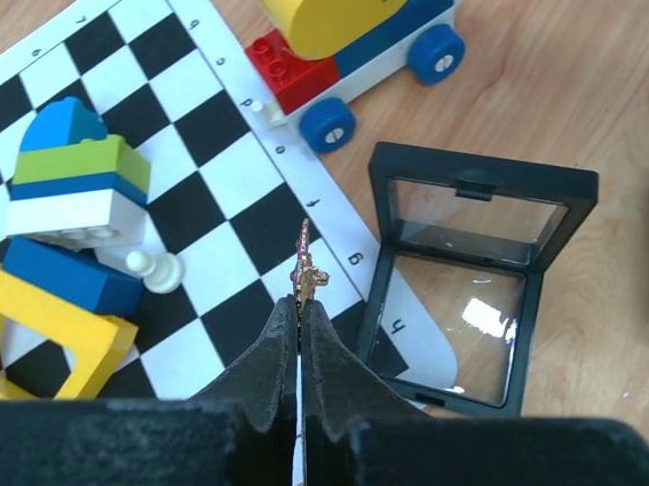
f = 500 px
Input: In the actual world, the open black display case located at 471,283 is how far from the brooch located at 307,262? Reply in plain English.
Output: Estimated: 0.103 meters.
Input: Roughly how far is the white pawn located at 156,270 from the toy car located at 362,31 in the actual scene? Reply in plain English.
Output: About 0.149 meters, straight-line.
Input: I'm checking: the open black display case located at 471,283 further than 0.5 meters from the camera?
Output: No
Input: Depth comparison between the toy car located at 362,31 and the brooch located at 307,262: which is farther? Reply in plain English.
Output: Looks like the toy car.
